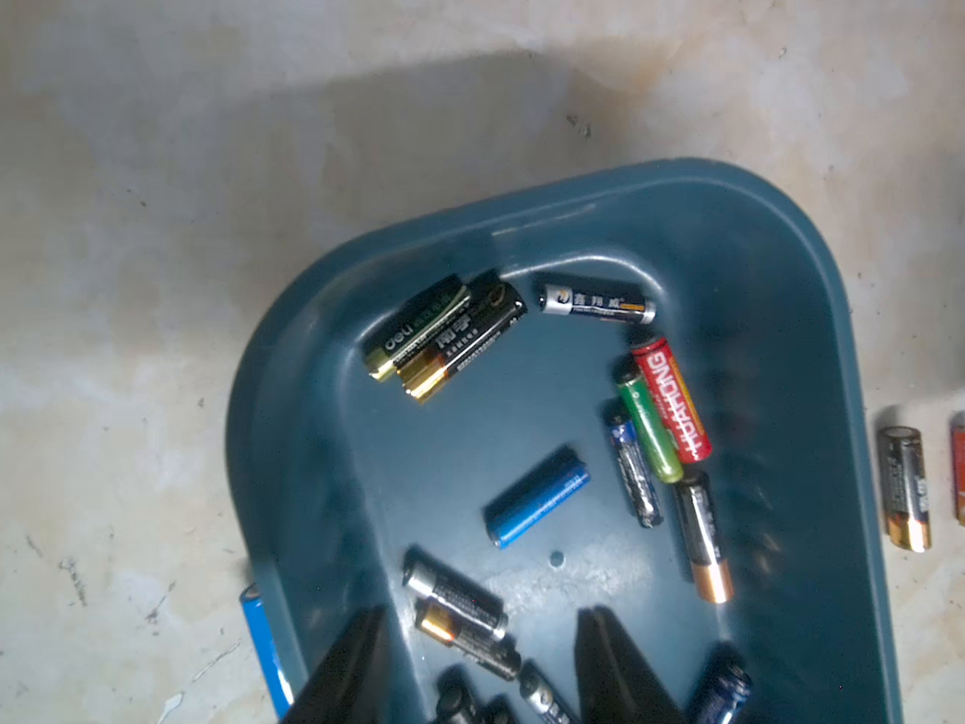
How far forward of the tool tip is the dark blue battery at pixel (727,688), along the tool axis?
5.9 cm
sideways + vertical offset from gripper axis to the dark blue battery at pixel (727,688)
right by 9.3 cm, down by 11.9 cm
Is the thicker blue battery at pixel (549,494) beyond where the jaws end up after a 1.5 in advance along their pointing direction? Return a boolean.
true
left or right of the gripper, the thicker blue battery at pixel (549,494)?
right
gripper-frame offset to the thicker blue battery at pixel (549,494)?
right by 1.9 cm, down by 4.1 cm, forward by 8.0 cm
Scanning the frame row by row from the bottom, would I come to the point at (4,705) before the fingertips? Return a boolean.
true
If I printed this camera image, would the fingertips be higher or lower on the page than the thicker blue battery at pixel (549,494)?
lower
